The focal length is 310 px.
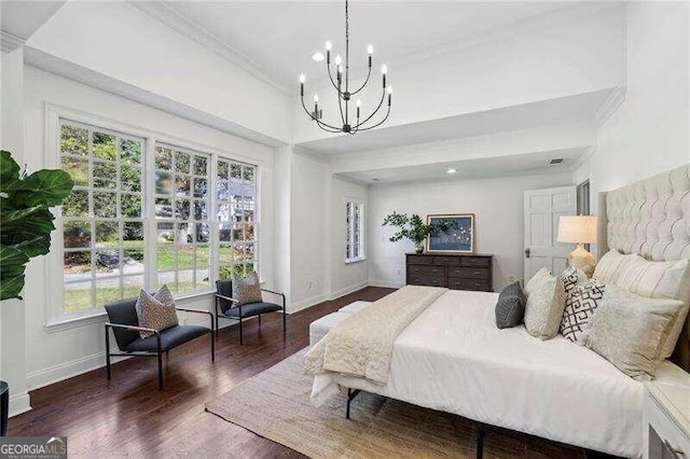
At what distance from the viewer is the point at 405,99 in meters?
3.76

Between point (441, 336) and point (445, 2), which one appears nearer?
point (441, 336)

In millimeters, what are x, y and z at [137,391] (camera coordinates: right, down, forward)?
(-1660, 1298, 2465)

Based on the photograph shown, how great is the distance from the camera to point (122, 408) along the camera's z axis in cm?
223

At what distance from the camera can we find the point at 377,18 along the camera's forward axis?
9.89 feet

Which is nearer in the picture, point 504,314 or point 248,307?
point 504,314

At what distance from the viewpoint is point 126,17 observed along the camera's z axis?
9.00ft

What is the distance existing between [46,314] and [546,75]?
5.01m

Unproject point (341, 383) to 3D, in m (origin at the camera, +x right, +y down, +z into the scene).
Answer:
(-0.02, 1.01, 2.02)

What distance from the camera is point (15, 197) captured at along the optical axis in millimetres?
1514

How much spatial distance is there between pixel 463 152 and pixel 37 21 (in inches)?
174

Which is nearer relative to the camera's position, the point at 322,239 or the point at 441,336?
the point at 441,336

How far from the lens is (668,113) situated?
201cm

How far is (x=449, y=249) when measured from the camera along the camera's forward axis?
20.1 feet

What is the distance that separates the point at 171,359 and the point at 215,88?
2939mm

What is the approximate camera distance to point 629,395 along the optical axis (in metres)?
1.39

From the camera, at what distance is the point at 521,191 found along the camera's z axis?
18.4 ft

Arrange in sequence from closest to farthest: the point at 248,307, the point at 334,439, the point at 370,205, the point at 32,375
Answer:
the point at 334,439
the point at 32,375
the point at 248,307
the point at 370,205

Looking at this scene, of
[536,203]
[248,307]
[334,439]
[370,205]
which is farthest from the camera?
[370,205]

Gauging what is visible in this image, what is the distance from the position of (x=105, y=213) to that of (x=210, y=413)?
7.07 ft

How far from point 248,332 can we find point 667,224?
400 centimetres

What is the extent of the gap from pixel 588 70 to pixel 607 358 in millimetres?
2656

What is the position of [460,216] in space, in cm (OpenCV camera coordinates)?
(229, -27, 608)
